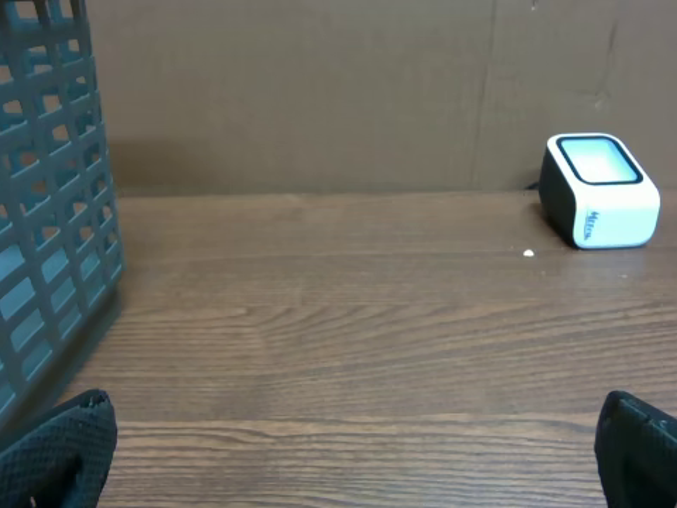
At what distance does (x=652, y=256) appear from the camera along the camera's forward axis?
463 mm

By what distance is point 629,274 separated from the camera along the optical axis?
437mm

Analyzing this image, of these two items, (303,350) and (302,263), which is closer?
(303,350)

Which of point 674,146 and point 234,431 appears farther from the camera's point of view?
point 674,146

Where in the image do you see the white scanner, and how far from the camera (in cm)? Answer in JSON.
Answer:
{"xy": [600, 191], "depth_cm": 45.5}

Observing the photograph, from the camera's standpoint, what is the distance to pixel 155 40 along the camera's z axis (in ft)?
1.801

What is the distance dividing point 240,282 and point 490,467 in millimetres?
276

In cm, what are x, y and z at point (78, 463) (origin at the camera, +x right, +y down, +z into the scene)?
(-4.8, 3.9, 8.5)

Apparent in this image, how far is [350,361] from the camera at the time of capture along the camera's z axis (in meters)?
0.349

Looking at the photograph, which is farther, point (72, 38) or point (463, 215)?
point (463, 215)

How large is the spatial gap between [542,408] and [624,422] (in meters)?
0.255

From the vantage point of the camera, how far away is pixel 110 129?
0.605 m

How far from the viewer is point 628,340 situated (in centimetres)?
35.8

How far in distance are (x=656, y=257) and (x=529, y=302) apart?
0.171m

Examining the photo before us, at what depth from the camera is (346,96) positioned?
0.572 metres

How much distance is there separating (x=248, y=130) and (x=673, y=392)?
52.1 centimetres

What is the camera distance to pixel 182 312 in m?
0.409

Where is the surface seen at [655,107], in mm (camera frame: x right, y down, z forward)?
(399, -184, 562)
